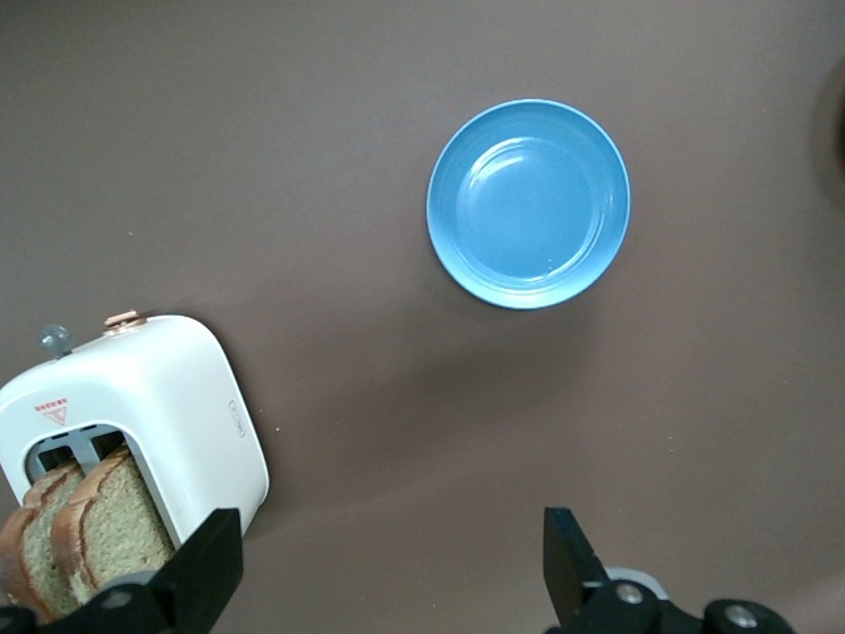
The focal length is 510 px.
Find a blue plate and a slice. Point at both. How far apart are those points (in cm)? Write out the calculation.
Blue plate: pixel (530, 190), depth ≈ 50.8 cm
Slice: pixel (110, 535), depth ≈ 35.4 cm
Offset in the image plane ≈ 42.7 cm
Depth offset = 50.8 - 35.4 = 15.4 cm
Straight-line distance = √(offset in the image plane² + depth offset²) = √(42.7² + 15.4²) = 45.4 cm
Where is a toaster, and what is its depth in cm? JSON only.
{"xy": [151, 386], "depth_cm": 38.8}
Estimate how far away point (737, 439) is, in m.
0.583
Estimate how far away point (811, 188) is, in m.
0.525
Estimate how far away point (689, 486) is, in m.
0.594
